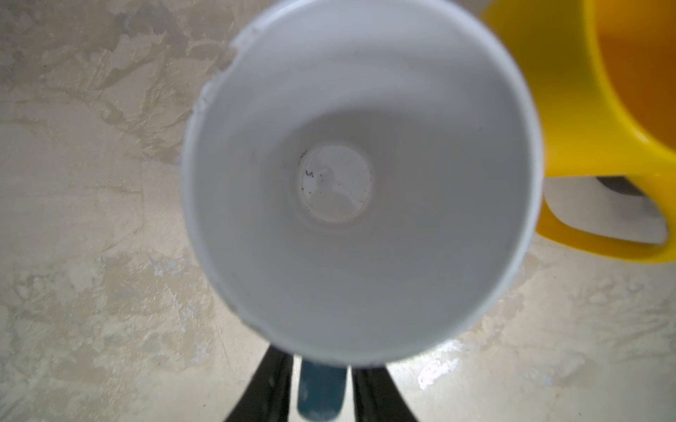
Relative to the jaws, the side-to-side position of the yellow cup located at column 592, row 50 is 59 mm to the right.
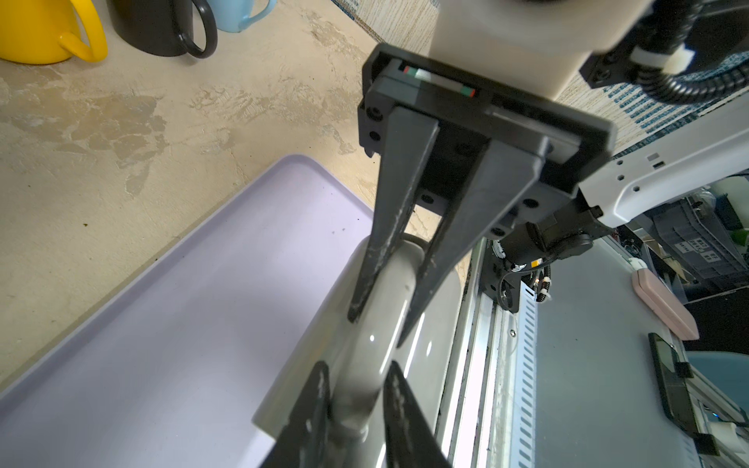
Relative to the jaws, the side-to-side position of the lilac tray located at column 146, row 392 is 152 mm to the left.
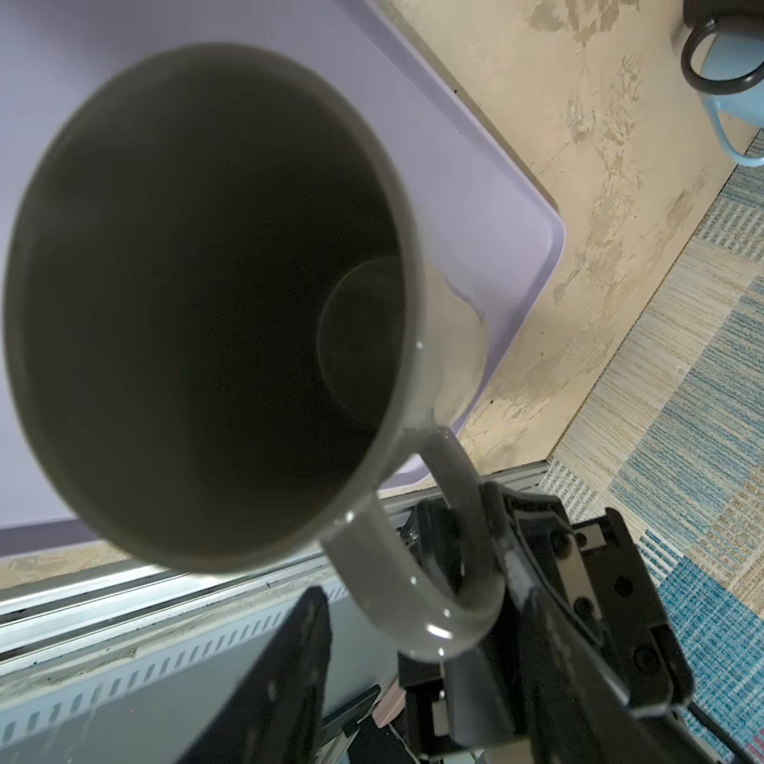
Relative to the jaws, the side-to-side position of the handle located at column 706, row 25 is 214 mm to the right.
